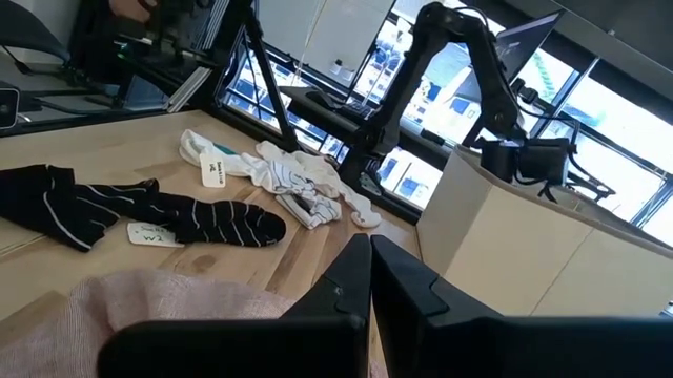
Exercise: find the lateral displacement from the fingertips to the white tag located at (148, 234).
left by 20.3 cm
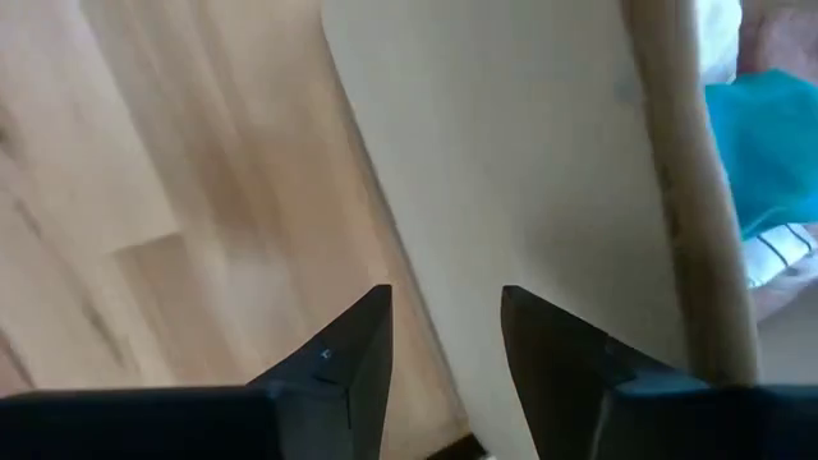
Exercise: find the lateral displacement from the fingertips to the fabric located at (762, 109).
right by 14.3 cm
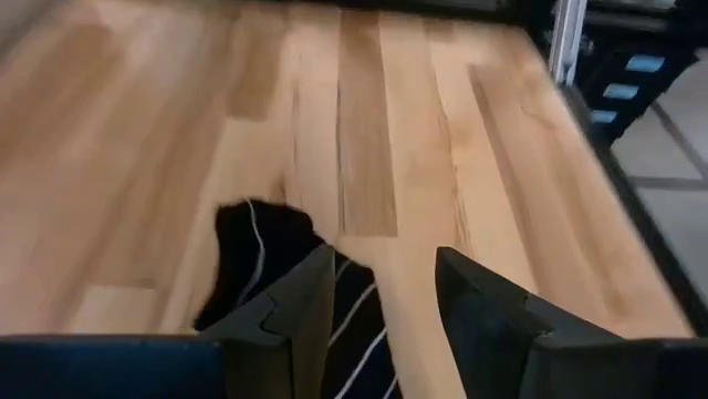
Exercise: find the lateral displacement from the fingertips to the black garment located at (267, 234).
left by 6.8 cm
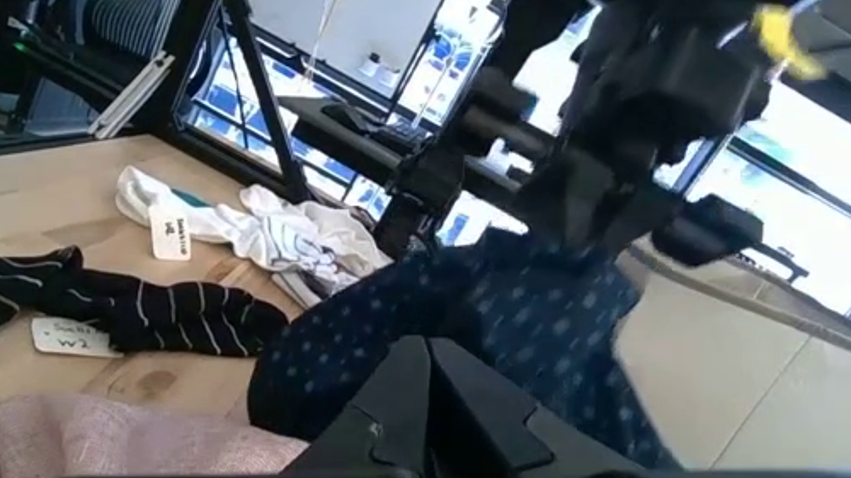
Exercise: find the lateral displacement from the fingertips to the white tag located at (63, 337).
left by 20.5 cm
